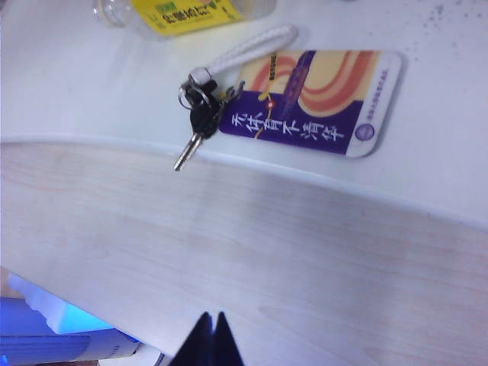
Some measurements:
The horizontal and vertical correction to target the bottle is 6.4 centimeters to the left and 4.7 centimeters up.
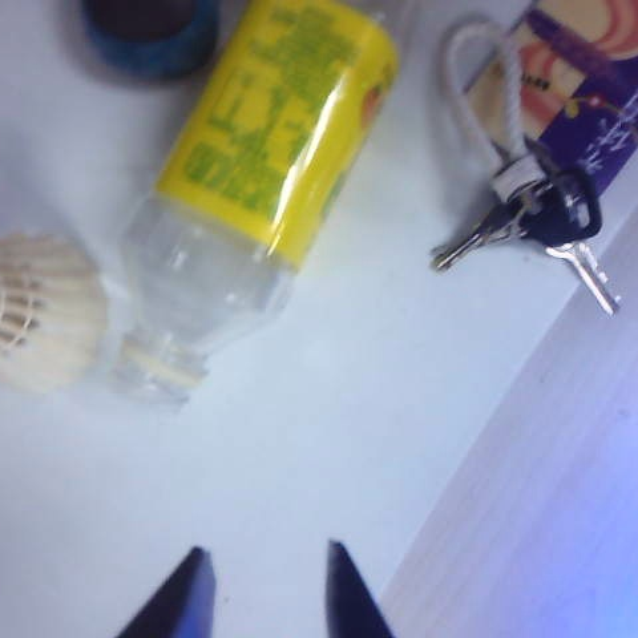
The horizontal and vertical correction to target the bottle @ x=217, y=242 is 2.9 centimeters to the left and 0.6 centimeters up.
